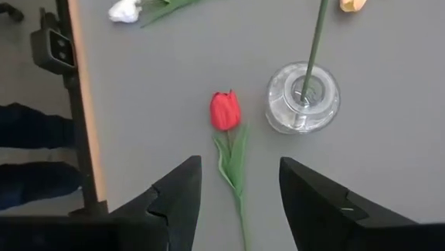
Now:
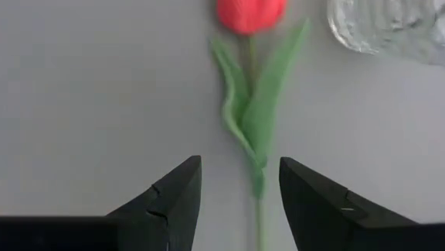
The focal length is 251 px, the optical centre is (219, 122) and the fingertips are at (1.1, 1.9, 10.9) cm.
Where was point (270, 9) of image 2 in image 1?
[232, 118]
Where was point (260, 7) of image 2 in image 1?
[227, 117]
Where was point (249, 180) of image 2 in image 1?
[233, 202]
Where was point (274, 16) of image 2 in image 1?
[235, 121]
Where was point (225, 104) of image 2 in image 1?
[219, 162]
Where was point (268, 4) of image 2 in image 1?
[232, 114]
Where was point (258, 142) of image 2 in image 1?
[236, 182]
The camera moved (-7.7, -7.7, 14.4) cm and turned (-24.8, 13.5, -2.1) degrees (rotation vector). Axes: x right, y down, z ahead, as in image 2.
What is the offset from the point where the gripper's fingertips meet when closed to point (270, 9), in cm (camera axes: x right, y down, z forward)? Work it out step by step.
In image 1: (232, 118)
Lens distortion: small
With the camera's turn undone = (232, 118) rotated by (24.8, -13.5, 2.1) degrees = (172, -1)
Parallax in x = 172 - 270 = -98 px
Pixels from centre = 172 - 219 = -47 px
Depth = (focal length * move right - pixels from centre * move ahead) / parallax = (251 * (-7.7) - (-47) * 14.4) / (-98) = (-1932.7 - (-676.8)) / (-98) = -1255.9 / (-98) = 12.8 cm
Right of the camera = (x - centre x) * depth / focal length = (270 - 219) * 12.8 / 251 = 2.6 cm
Down from the camera = (y - centre y) * depth / focal length = (9 - 122) * 12.8 / 251 = -5.8 cm
Offset = (right, down, depth) - fingertips = (2.6, -5.8, 12.8) - (1.1, 1.9, 10.9) = (1.5, -7.7, 1.9) cm
If I closed now, would that point be between the fingertips? no
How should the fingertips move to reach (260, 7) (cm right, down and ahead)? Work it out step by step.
In image 1: (227, 117)
Lens distortion: small
With the camera's turn undone = (227, 117) rotated by (24.8, -13.5, 2.1) degrees = (166, -3)
Parallax in x = 166 - 260 = -94 px
Pixels from centre = 166 - 219 = -53 px
Depth = (focal length * move right - pixels from centre * move ahead) / parallax = (251 * (-7.7) - (-53) * 14.4) / (-94) = (-1932.7 - (-763.2)) / (-94) = -1169.5 / (-94) = 12.4 cm
Right of the camera = (x - centre x) * depth / focal length = (260 - 219) * 12.4 / 251 = 2.0 cm
Down from the camera = (y - centre y) * depth / focal length = (7 - 122) * 12.4 / 251 = -5.7 cm
Offset = (right, down, depth) - fingertips = (2.0, -5.7, 12.4) - (1.1, 1.9, 10.9) = (0.9, -7.6, 1.5) cm
If I closed now, would that point be between the fingertips? no
